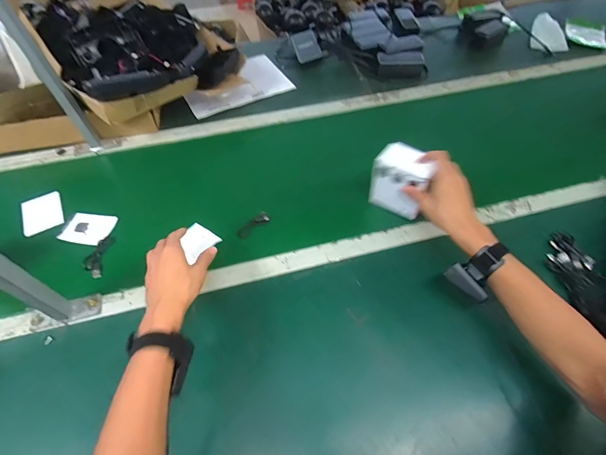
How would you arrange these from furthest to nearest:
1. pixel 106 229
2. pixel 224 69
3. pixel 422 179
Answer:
pixel 224 69, pixel 106 229, pixel 422 179

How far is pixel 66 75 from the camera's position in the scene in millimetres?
729

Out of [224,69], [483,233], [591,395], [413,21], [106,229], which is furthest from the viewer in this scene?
[413,21]

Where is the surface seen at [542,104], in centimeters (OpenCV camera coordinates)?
(73.4, -37.7, 100.8)

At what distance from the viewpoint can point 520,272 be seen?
0.48 metres

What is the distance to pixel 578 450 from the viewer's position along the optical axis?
405 mm

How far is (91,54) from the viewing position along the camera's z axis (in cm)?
77.4

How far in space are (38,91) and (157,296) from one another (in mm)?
634

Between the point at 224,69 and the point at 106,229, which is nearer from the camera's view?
the point at 106,229

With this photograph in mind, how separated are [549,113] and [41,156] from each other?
1.41 metres

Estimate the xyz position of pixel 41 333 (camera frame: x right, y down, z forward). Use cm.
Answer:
(-42.1, 17.1, 53.1)

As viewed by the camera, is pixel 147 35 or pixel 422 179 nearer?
pixel 422 179

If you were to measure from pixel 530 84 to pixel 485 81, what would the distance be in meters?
0.15

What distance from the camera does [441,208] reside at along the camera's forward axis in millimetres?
542

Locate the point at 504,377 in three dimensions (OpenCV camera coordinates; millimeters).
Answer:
(288, 215, 471)

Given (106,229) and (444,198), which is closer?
(444,198)

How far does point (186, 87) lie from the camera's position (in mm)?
776

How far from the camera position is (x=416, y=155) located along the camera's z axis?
24.27 inches

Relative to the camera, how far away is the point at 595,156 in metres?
0.96

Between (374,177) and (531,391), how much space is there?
415 millimetres

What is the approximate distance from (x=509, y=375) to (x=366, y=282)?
0.24 m

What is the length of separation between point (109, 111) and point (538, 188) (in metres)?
1.33

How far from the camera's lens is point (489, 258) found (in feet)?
1.62
